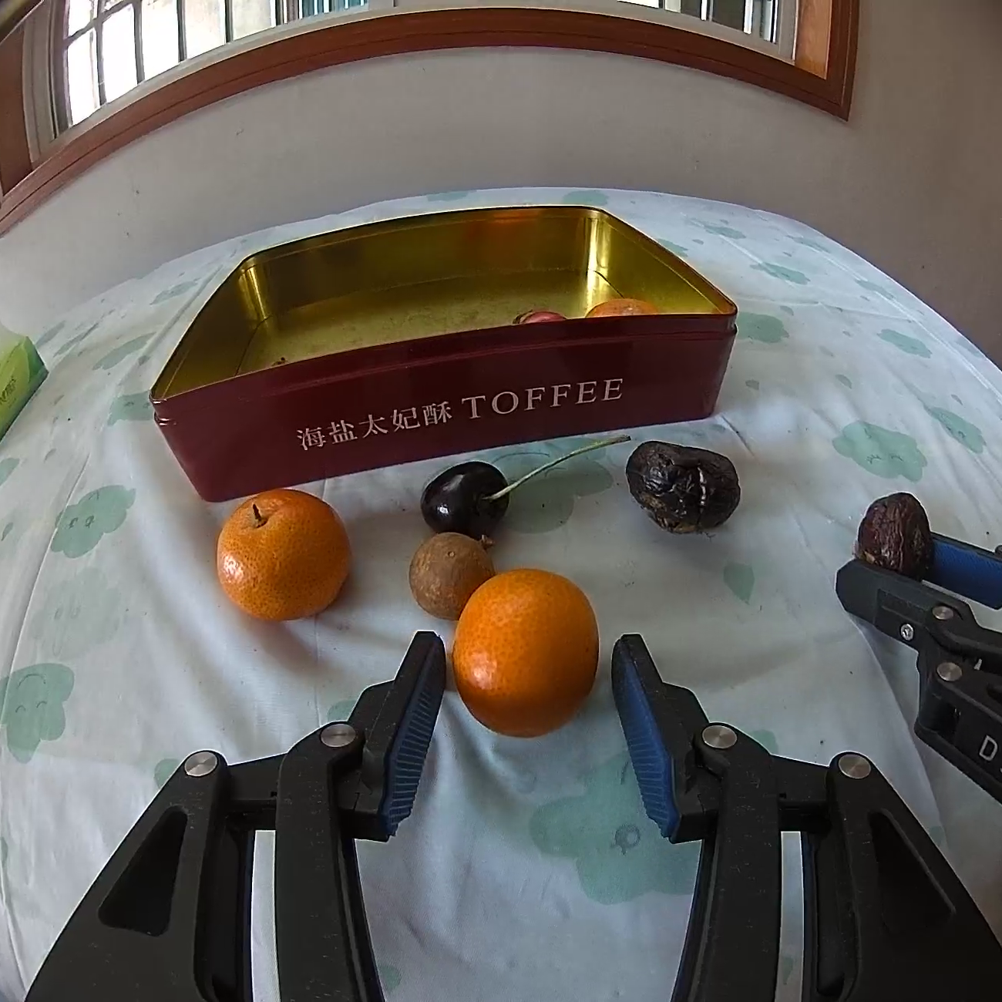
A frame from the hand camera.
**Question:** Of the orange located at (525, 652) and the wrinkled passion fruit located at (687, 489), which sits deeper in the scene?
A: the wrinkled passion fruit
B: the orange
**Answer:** A: the wrinkled passion fruit

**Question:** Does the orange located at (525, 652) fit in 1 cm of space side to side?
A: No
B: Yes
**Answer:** A: No

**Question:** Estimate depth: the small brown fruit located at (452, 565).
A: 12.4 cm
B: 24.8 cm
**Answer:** A: 12.4 cm

